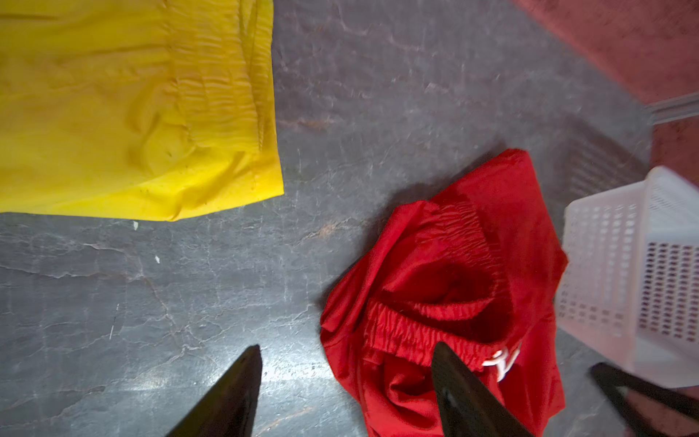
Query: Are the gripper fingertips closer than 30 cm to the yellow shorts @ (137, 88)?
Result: Yes.
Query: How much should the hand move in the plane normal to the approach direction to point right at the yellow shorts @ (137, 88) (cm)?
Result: Left 13.0 cm / up 8.6 cm.
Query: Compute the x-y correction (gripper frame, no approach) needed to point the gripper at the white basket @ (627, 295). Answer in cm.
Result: Right 35.7 cm / down 13.3 cm.
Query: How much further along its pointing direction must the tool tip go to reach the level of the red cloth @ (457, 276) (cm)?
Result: 14.0 cm.
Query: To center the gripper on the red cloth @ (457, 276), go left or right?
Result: Right.
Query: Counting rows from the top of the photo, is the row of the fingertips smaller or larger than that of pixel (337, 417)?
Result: Smaller.
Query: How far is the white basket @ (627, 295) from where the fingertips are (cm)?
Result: 41.7 cm.
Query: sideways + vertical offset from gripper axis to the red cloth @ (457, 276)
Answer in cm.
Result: Right 11.8 cm / down 8.0 cm.
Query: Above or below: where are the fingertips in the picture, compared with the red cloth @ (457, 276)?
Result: Below.
